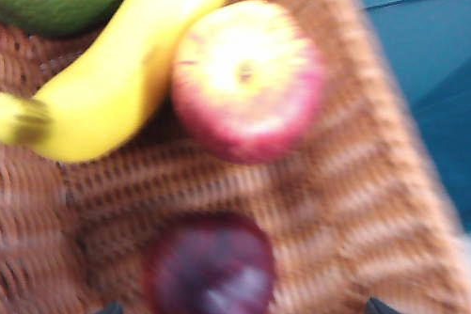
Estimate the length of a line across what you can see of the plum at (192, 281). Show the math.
Actual size: about 5.6 cm
Edge pixels: (144, 287), (275, 271)
Size in the image = sqrt((275 - 144)^2 + (287 - 271)^2) = 132 px
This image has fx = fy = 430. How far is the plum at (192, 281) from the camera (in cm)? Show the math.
Distance = focal length * actual size / size in the image = 430 * 5.6 / 132 = 18.2 cm
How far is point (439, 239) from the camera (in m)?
0.190
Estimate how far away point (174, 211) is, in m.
0.232
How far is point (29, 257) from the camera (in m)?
0.183
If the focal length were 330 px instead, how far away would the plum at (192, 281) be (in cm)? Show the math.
Distance = focal length * actual size / size in the image = 330 * 5.6 / 132 = 14.0 cm
